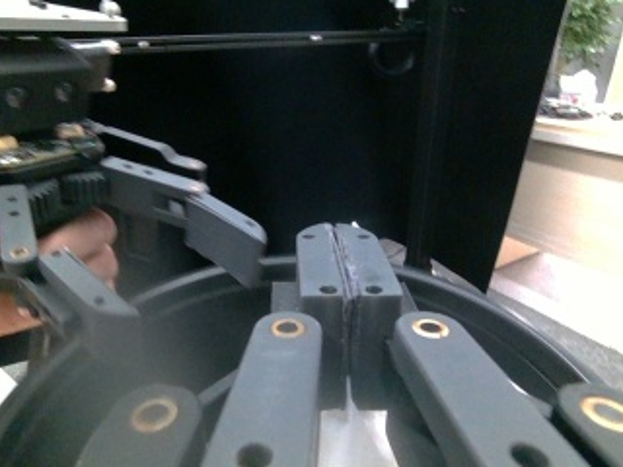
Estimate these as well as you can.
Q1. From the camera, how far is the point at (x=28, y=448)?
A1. 0.17 metres

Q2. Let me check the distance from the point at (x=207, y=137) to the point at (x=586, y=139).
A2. 1.27 metres

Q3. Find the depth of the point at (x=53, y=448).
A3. 0.18 metres

